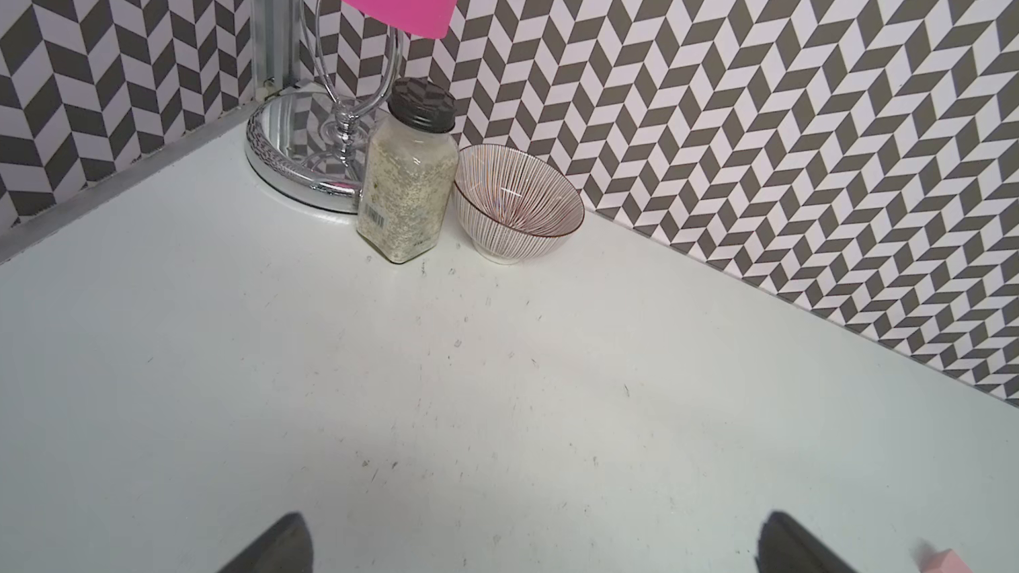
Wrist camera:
<question>Teleop here, how wide is the spice jar at (411, 144) so I can set the jaws? Reply in plain English.</question>
<answer>The spice jar at (411, 144) is roughly 0.058 m across.</answer>
<question>please estimate depth for the spice jar at (411, 144)
Reply in plain English.</question>
<answer>The depth at the spice jar at (411, 144) is 0.287 m.</answer>
<question>Please tell me the depth of the striped bowl at (518, 202) as seen from the camera. Reply in plain English.</question>
<answer>The striped bowl at (518, 202) sits 0.414 m from the camera.</answer>
<question>Tell me how far into the scene the chrome stand at (308, 130) sits, measured from the camera. Reply in plain English.</question>
<answer>The chrome stand at (308, 130) sits 0.390 m from the camera.</answer>
